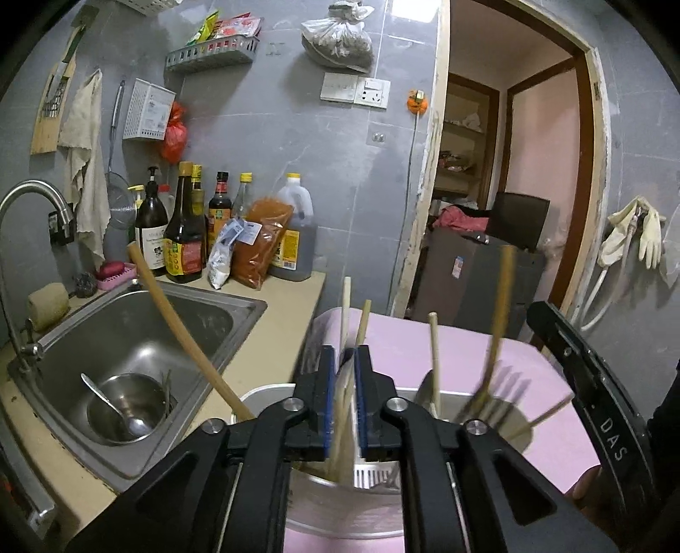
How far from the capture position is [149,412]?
0.339 meters

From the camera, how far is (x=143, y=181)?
51.3 centimetres

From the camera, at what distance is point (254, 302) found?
1.594 feet

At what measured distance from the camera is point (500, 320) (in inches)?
5.65

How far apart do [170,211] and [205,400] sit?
526 mm

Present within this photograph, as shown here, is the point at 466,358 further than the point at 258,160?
No

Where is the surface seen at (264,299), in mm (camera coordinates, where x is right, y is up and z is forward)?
(-155, -25, 515)

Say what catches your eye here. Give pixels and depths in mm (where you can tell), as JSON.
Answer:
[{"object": "doorway", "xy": [502, 187]}, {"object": "steel sink", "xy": [128, 340], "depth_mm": 419}, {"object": "metal utensil holder", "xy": [340, 489], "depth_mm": 91}, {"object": "wooden handle", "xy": [178, 328]}, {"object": "round white cup", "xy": [476, 404], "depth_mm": 152}]

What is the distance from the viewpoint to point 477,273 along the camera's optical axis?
1.058 m

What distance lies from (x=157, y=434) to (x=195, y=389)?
8.1 cm

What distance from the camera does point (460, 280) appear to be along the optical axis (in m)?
1.126

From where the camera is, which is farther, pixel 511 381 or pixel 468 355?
pixel 468 355

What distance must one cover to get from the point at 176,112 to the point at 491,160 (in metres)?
2.006

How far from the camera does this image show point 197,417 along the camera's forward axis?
226mm

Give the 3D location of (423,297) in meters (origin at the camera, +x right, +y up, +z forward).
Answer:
(0.499, -0.063, 1.529)

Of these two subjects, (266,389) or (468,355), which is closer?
(266,389)

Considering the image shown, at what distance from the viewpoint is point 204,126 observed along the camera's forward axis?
57.2cm

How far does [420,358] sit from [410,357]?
1.7cm
